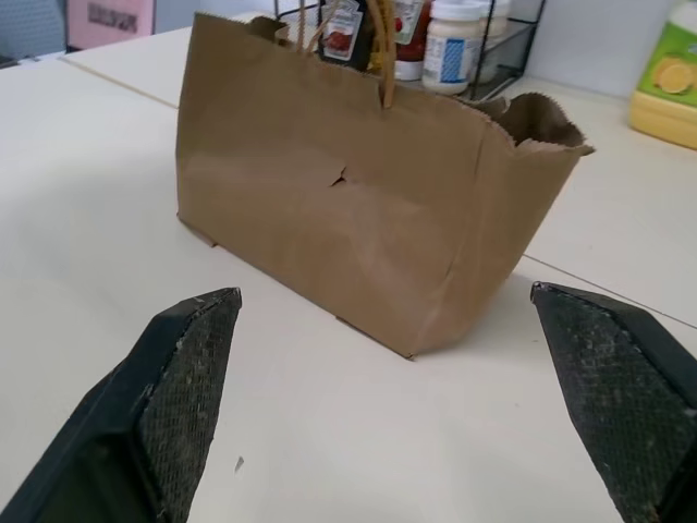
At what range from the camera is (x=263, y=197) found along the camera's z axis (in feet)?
0.890

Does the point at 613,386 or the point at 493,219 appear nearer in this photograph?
the point at 613,386

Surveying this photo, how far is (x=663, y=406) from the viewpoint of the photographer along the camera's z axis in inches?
2.44

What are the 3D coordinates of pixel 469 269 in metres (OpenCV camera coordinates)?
(0.064, 0.005, 0.215)

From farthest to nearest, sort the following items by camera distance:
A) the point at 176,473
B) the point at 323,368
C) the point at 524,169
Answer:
1. the point at 323,368
2. the point at 524,169
3. the point at 176,473

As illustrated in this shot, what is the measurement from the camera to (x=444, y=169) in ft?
0.685

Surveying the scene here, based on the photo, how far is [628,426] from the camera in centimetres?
6.9

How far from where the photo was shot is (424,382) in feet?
0.743

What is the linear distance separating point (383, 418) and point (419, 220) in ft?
0.332

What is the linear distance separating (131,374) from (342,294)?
0.192m

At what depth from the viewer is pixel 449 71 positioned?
52.3 centimetres

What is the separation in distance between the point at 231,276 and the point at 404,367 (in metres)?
0.130

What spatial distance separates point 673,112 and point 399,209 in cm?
41.2

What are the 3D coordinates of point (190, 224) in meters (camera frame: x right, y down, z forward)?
(-0.115, -0.026, 0.323)

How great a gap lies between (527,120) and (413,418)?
15.3 centimetres

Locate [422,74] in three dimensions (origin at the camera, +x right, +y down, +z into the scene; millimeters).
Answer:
(107, -251, 579)

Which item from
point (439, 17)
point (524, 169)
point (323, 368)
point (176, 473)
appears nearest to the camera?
point (176, 473)

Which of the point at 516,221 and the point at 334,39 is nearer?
the point at 516,221

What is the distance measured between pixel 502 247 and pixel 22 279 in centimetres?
29.7

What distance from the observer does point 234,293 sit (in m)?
0.102

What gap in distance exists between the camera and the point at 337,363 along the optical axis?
0.772ft

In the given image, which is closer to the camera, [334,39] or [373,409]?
[373,409]

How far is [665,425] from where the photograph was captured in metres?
0.061
